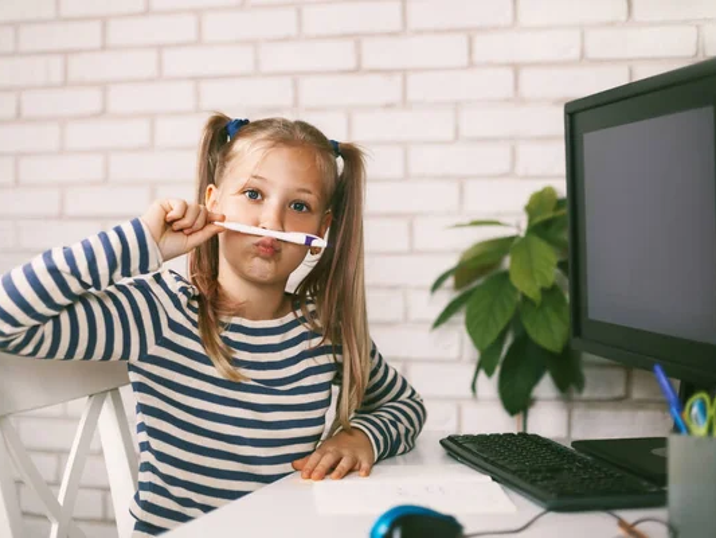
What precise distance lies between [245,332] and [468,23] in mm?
919

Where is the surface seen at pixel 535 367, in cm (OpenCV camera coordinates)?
(37, 20, 161)

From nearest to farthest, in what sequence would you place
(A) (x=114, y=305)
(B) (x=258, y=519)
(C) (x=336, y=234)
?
(B) (x=258, y=519), (A) (x=114, y=305), (C) (x=336, y=234)

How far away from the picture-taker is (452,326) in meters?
1.77

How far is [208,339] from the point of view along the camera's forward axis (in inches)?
47.4

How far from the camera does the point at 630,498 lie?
0.84 metres

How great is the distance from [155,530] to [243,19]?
1.19 metres

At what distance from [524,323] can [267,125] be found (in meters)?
0.64

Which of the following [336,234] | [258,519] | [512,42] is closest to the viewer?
[258,519]

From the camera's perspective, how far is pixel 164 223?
44.1 inches

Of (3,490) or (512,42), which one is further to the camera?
(512,42)

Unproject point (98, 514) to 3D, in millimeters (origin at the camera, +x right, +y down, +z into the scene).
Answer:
(-635, 600, 1898)

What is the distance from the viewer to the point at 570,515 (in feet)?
2.67

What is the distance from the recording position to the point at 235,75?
1.84 metres

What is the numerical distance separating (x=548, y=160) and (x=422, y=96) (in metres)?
0.32

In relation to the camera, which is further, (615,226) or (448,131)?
(448,131)

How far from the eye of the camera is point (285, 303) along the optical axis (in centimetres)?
136

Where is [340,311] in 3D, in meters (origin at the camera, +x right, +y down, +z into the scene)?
(-0.03, 0.07, 1.36)

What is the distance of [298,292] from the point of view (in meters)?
1.41

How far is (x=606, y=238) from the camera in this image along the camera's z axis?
120cm

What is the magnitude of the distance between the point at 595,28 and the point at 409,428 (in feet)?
3.29

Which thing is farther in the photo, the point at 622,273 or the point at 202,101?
the point at 202,101

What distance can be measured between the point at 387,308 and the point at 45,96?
1.00 m
